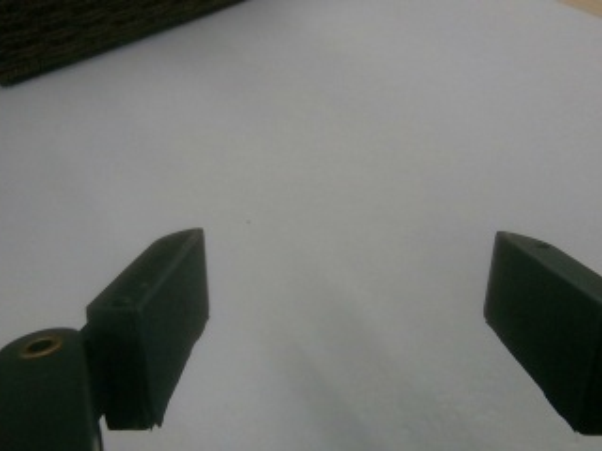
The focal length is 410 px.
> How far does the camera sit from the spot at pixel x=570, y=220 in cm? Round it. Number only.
22
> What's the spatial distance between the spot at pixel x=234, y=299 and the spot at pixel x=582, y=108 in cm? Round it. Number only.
27
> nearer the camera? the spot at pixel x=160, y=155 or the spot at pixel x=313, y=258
spot at pixel x=313, y=258
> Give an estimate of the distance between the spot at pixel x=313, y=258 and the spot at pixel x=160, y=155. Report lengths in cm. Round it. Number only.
13
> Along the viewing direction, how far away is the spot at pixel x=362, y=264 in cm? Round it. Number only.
21
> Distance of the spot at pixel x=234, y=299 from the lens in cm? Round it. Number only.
20
